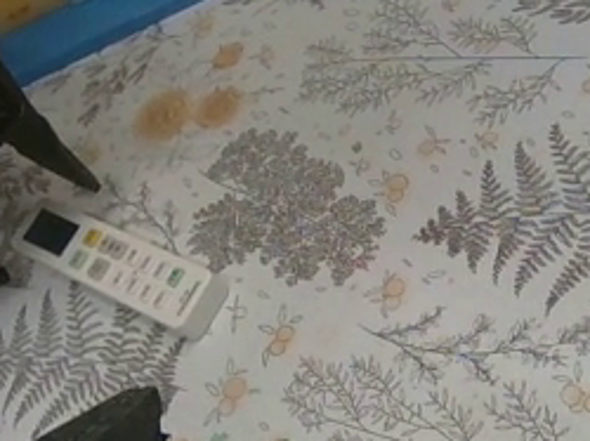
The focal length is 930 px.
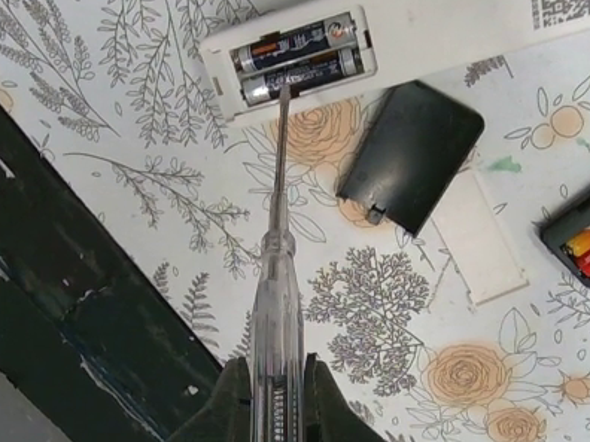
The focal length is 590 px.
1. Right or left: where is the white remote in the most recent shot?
right
